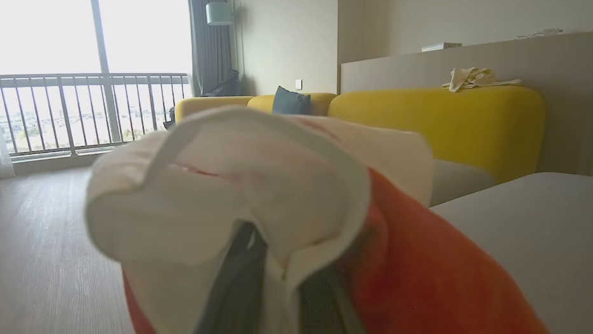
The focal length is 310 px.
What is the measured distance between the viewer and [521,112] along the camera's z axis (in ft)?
3.986

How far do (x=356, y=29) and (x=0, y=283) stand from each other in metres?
2.529

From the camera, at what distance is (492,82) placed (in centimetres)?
141.3

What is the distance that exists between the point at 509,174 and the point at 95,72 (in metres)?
3.613

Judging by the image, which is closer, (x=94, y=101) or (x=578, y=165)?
(x=578, y=165)

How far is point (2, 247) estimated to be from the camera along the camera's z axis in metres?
1.415

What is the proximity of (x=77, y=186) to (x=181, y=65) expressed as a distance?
1.851 meters

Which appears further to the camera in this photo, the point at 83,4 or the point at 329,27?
the point at 83,4

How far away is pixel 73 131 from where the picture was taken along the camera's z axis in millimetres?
3103

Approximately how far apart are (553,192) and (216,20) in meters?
3.451

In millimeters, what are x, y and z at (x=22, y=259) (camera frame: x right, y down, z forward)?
(-1201, 406, 1295)

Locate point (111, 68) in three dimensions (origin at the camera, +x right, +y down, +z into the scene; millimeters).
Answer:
(-1929, -1027, 3200)

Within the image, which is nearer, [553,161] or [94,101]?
[553,161]

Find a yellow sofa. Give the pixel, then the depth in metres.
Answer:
(456, 123), 1.368 metres

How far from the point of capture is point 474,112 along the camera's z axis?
130.3cm

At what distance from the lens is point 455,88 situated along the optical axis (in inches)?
55.61

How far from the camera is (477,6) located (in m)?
1.771

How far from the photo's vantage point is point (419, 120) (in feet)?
4.966
